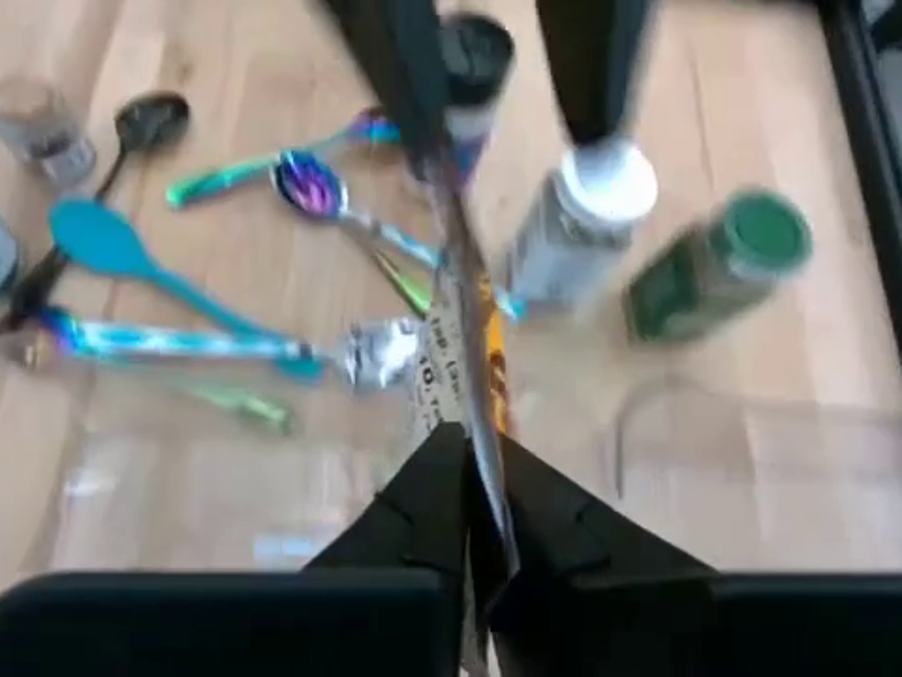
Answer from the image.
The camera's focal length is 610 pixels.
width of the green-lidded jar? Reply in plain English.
Just about 0.048 m.
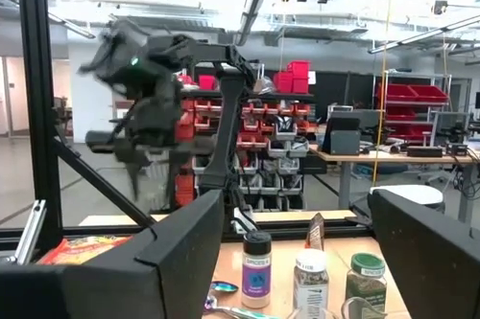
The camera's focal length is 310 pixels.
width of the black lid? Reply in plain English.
Just about 0.042 m.
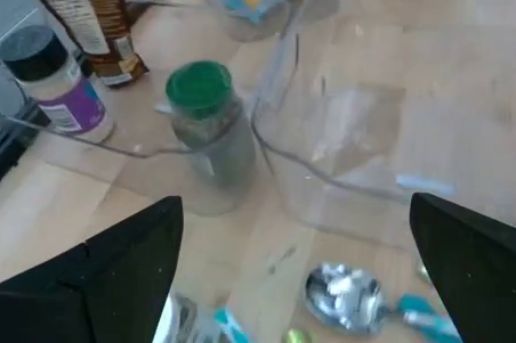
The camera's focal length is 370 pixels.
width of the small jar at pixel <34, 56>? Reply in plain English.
Just about 0.045 m.
